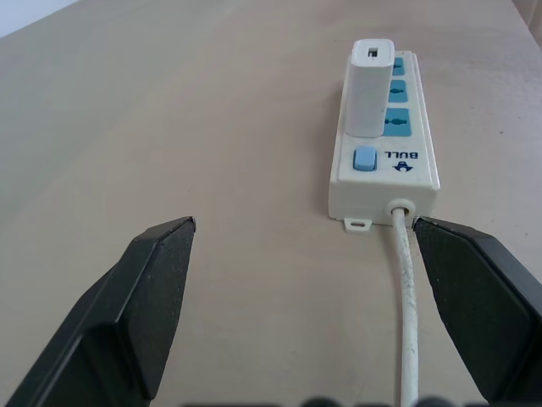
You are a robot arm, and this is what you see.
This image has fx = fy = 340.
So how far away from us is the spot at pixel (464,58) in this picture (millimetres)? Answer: roughly 330 millimetres
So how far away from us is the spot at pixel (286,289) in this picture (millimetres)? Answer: roughly 170 millimetres
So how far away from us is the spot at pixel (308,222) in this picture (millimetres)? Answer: roughly 200 millimetres
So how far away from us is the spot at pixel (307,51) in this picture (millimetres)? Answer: roughly 374 millimetres
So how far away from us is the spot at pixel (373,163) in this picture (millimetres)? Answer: roughly 180 millimetres
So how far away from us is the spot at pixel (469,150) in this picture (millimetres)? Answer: roughly 236 millimetres
